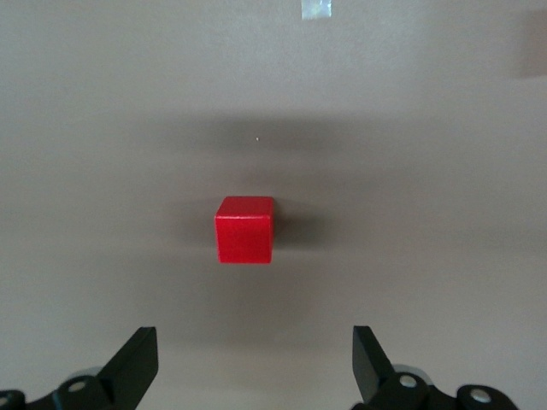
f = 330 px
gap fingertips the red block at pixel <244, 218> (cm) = 13.7
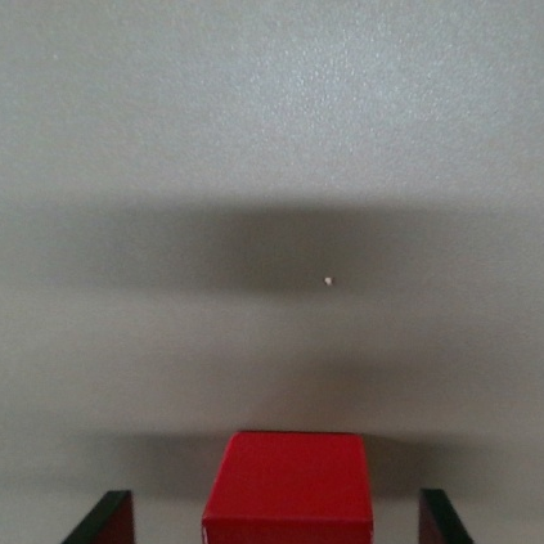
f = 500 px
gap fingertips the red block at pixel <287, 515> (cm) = 2.3
